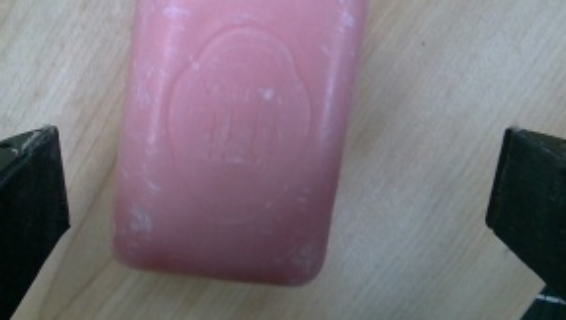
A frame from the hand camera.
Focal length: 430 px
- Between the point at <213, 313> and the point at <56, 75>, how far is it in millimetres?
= 85
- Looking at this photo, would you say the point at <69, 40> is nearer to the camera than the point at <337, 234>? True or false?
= true
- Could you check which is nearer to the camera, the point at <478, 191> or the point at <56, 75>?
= point at <56, 75>
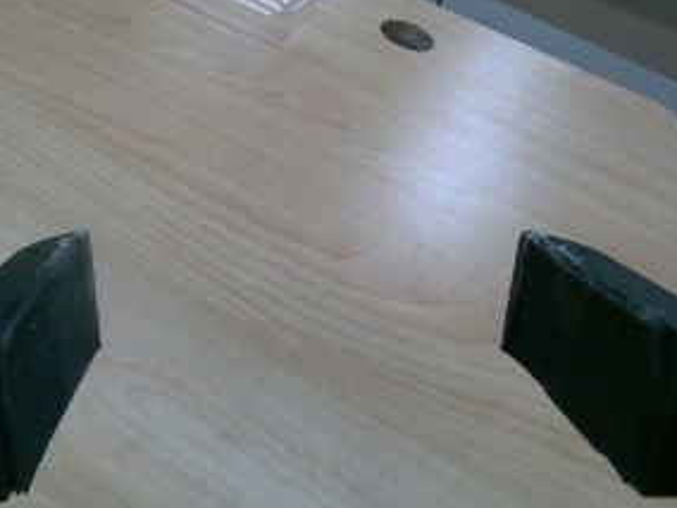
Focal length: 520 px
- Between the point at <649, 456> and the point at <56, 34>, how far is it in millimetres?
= 397
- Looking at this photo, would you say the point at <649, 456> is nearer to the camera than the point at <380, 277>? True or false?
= true
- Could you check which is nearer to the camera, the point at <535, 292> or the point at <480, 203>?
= point at <535, 292>
